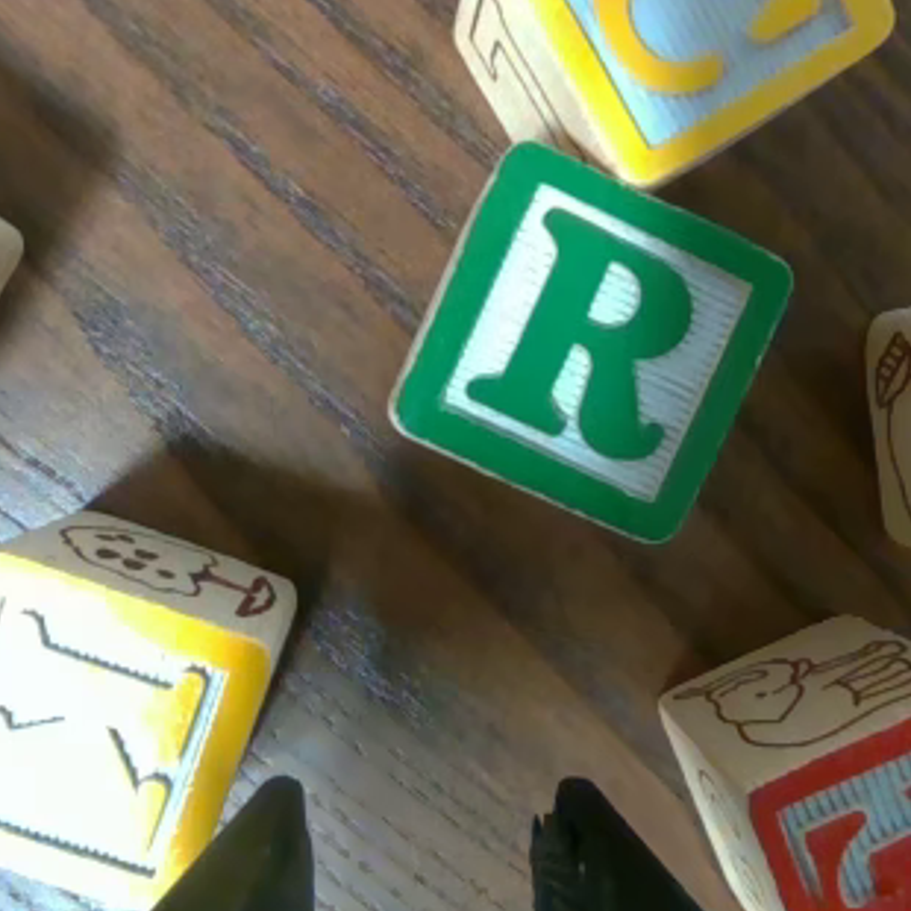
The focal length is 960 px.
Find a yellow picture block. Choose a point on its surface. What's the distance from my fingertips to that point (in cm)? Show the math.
Where the fingertips would meet: pixel (409, 835), depth ≈ 9.5 cm
Yellow picture block: pixel (92, 715), depth ≈ 9.1 cm
Ahead = object depth − fingertip depth = 9.1 − 9.5 = -0.4 cm
Right of the fingertips ≈ -3.0 cm
Down from the fingertips ≈ -1.3 cm
Distance = √(ahead² + right² + down²) = √((-0.4)² + (-3.0)² + (-1.3)²) = 3.3 cm
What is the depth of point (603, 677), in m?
0.124
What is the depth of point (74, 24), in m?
0.113
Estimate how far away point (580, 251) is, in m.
0.088
